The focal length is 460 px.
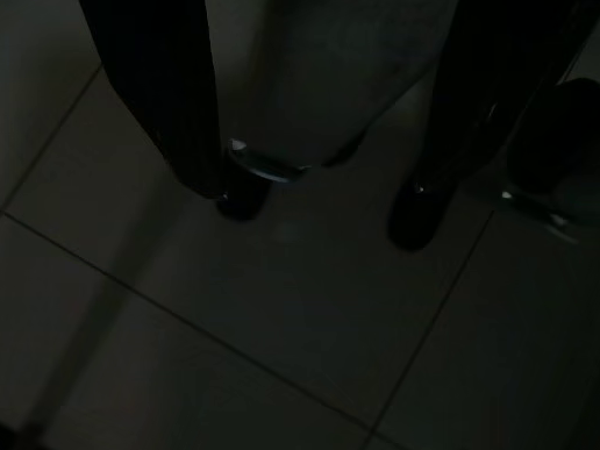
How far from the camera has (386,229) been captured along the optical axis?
2.008ft

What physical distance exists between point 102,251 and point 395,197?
0.391 m

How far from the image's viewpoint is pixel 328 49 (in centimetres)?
13.3

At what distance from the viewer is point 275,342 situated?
59.9 cm

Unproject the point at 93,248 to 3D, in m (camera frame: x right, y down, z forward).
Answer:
(-0.270, 0.030, 0.590)

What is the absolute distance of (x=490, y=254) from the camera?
0.615m

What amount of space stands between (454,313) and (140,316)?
1.355ft

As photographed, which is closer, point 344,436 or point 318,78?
point 318,78

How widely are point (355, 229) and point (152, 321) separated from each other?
0.956 feet

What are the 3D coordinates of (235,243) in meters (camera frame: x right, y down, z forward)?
(-0.085, 0.025, 0.604)

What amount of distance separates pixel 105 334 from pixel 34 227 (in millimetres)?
168

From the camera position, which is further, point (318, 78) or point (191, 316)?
point (191, 316)

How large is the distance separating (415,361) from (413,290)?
0.306 ft

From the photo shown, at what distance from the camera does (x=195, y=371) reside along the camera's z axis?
1.934ft

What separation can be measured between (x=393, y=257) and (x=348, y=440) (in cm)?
24.9

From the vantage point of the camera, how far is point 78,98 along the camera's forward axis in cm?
61.3

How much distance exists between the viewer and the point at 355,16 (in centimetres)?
12.3

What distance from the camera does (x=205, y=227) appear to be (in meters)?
0.604

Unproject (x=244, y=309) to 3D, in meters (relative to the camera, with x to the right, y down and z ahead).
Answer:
(-0.073, 0.112, 0.599)

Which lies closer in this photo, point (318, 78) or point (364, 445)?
point (318, 78)

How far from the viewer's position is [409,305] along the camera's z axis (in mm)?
609
